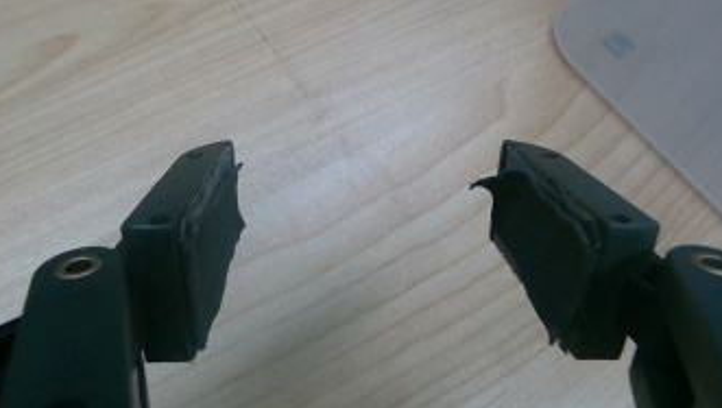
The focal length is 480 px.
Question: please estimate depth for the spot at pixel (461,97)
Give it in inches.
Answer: 7.0 inches

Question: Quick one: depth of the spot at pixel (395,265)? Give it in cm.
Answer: 14.7 centimeters

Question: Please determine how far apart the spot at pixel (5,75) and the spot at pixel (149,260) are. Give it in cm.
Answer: 13.5 centimeters

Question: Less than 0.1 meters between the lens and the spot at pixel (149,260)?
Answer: Yep

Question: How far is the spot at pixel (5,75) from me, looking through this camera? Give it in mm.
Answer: 157 millimeters

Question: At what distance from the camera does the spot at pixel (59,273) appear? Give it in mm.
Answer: 68 millimeters

